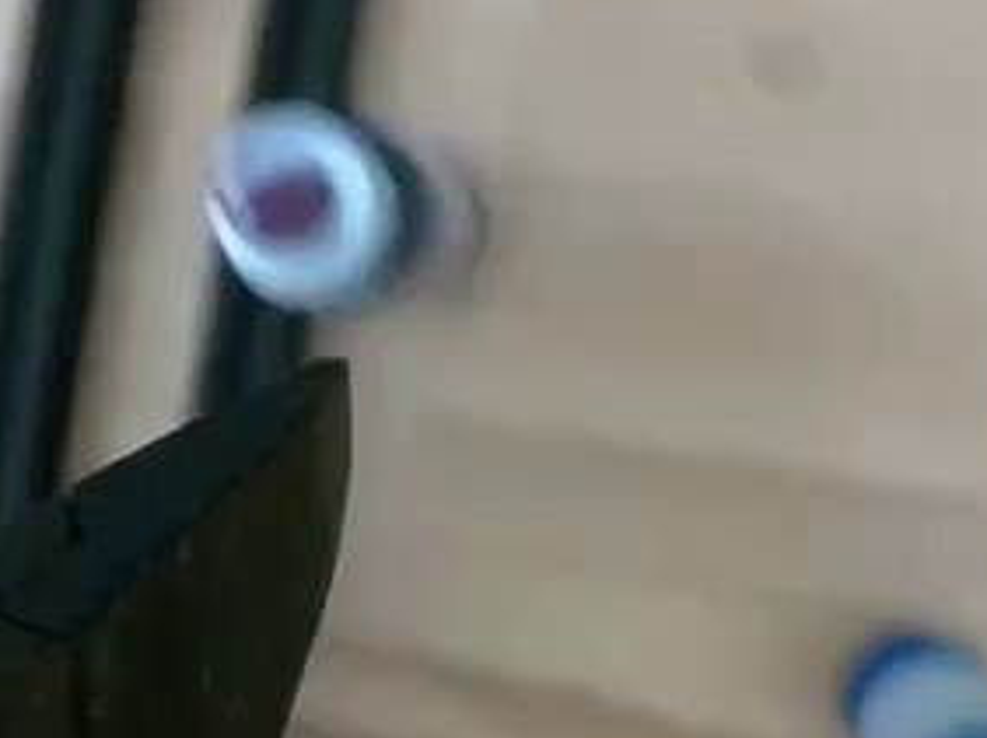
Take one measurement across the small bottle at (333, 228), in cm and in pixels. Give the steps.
Real span ≈ 3.1 cm
Endpoints: (302, 308), (374, 129)
Apparent span = √((374 - 302)² + (308 - 129)²) = 193 px
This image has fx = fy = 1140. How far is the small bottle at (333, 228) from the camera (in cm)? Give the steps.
Distance from the camera = focal length × real span / apparent span = 1140 × 3.1 / 193 = 18.3 cm
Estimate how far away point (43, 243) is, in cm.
26.7
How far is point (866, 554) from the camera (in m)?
0.257
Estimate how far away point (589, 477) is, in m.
0.261
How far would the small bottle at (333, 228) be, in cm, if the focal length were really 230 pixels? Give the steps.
Distance from the camera = focal length × real span / apparent span = 230 × 3.1 / 193 = 3.7 cm
